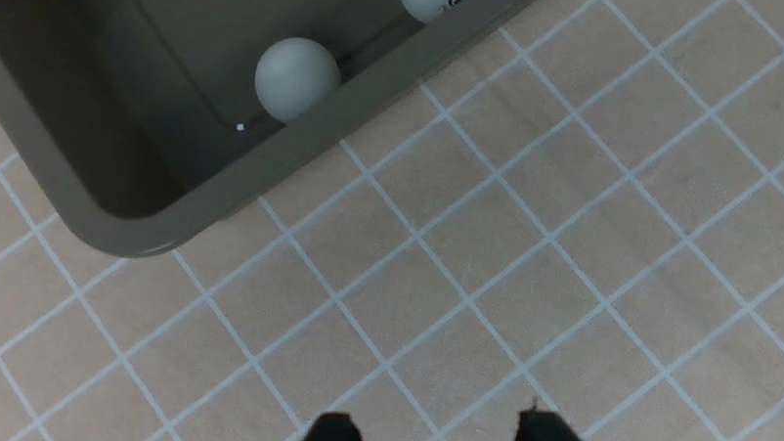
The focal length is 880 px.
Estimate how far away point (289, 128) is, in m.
0.334
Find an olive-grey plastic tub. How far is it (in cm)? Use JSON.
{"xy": [111, 18], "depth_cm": 45.2}
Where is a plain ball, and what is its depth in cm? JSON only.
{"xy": [298, 71], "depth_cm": 39.5}
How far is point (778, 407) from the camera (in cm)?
38.3
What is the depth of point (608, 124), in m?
0.417
